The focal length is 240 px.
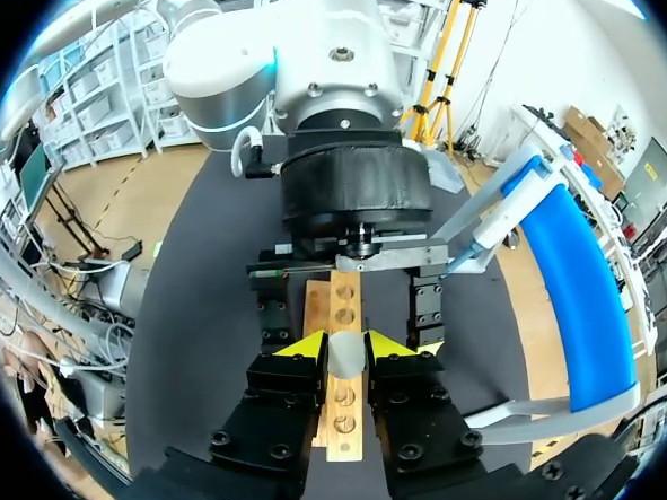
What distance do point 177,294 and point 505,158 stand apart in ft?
10.357

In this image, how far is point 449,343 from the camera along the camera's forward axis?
32.4 centimetres

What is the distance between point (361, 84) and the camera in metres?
0.117

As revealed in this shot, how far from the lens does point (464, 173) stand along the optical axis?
1944mm

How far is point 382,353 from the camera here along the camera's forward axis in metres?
0.109

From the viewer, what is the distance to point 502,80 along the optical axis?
145.5 cm

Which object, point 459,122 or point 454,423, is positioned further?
point 459,122

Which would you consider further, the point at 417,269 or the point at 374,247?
the point at 417,269

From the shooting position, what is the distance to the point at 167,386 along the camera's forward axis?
25.0 cm

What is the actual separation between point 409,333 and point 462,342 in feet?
0.772

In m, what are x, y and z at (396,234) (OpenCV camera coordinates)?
(0.041, -0.010, 0.150)

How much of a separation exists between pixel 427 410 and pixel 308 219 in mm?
87

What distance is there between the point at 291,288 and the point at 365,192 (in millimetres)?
308

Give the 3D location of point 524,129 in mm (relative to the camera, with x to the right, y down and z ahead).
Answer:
(1988, -1277, 1658)

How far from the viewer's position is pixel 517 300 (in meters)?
1.241

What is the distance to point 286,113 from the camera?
0.139 m

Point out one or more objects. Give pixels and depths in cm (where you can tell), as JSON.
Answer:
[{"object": "rack", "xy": [345, 305], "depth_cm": 26.5}, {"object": "stopper", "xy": [345, 351]}]
